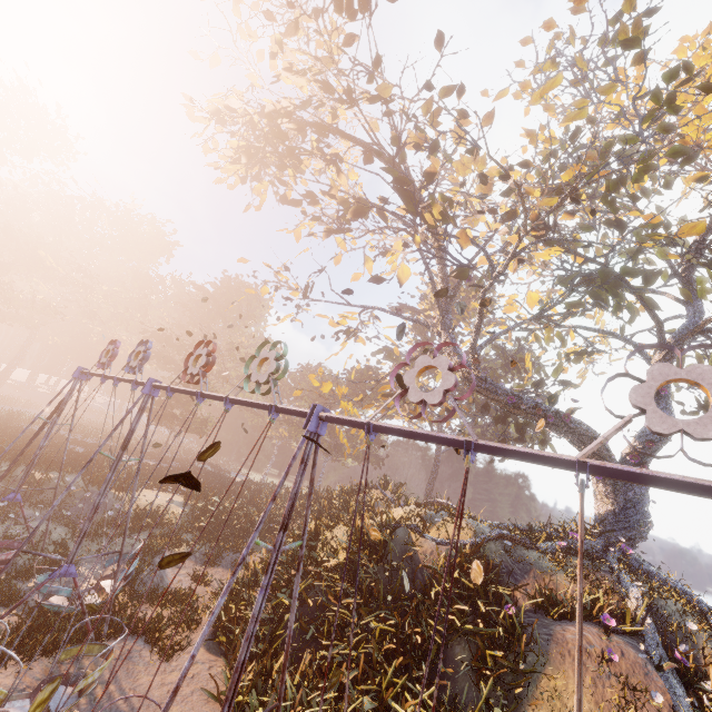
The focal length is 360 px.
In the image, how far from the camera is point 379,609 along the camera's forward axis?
9328 millimetres

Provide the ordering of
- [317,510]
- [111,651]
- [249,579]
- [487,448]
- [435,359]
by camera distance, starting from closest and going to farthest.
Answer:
[487,448], [435,359], [111,651], [249,579], [317,510]

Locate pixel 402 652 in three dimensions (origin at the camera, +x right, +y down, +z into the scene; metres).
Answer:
(1.18, 7.55, 9.06)

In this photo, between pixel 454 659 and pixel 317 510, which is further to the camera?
pixel 317 510

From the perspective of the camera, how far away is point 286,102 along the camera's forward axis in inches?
633

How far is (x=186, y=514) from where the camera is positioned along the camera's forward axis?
19250mm

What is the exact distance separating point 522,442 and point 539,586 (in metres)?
12.7

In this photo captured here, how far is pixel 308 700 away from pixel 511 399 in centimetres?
1166

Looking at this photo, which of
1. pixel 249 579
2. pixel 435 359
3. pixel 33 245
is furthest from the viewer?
pixel 33 245

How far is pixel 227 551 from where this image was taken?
17094 millimetres

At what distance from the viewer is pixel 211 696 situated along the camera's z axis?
759 cm

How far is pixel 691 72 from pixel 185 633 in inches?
734

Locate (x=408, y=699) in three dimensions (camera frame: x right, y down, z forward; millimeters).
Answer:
(1156, 7509, 7789)

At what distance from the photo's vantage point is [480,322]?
15352mm

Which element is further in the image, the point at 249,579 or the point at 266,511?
the point at 249,579

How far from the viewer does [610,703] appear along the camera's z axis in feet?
25.4

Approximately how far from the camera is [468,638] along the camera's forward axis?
888 cm

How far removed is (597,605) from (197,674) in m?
10.7

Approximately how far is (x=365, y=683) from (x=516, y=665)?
3347 mm

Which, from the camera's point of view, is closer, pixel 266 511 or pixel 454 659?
pixel 266 511

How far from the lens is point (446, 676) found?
8.67 meters

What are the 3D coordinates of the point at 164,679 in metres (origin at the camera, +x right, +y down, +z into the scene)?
(-4.40, 7.41, 8.16)

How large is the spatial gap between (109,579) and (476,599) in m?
10.8
